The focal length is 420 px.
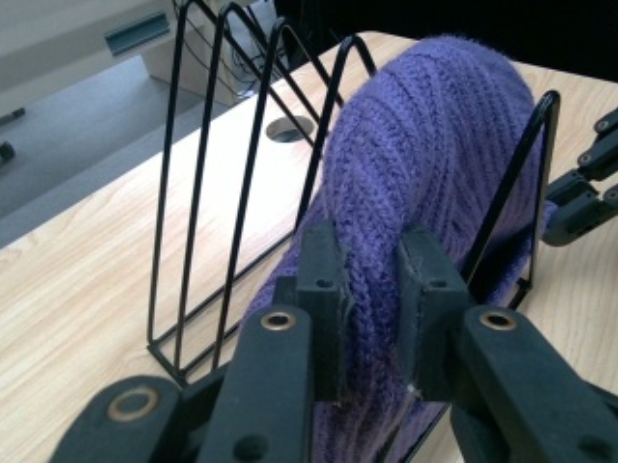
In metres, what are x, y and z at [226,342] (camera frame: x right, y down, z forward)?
(-0.051, 0.069, 0.263)

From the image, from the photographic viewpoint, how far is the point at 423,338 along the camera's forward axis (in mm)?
78

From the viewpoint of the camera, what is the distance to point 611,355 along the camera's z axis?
0.230 metres

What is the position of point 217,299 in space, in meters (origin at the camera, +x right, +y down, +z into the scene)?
(-0.062, 0.047, 0.288)

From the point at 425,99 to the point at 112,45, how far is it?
4.512 ft

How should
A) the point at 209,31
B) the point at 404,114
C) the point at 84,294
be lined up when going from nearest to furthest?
the point at 404,114 < the point at 84,294 < the point at 209,31

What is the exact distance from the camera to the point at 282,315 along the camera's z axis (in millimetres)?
72

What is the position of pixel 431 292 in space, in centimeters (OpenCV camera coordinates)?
(2.2, 1.1, 7.5)

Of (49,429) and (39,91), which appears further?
(39,91)

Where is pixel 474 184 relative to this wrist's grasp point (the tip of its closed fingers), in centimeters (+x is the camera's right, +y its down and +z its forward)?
(3.6, -2.1, 0.8)

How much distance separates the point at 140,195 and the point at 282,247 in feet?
0.500

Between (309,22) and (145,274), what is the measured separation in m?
1.215

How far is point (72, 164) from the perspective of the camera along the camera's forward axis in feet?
4.777

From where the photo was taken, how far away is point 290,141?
16.15 inches

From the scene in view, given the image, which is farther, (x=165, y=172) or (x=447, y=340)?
(x=165, y=172)

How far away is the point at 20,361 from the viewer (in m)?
0.272

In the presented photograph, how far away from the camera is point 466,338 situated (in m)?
0.068

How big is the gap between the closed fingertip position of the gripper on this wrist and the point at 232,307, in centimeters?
18.5

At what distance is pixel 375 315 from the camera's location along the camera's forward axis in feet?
0.293

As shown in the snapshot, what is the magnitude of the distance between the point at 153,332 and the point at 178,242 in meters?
0.081

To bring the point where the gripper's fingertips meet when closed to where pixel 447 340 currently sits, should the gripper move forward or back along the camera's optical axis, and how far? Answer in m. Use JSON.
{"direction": "back", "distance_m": 0.035}

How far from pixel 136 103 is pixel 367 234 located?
1857 mm

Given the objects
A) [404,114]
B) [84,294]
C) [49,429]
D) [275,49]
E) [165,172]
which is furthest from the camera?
[84,294]

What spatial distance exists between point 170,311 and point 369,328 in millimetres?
228

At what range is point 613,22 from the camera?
3.268ft

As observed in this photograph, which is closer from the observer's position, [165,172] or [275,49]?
[275,49]

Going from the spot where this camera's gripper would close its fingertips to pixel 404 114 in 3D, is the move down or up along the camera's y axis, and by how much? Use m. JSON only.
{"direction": "up", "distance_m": 0.037}
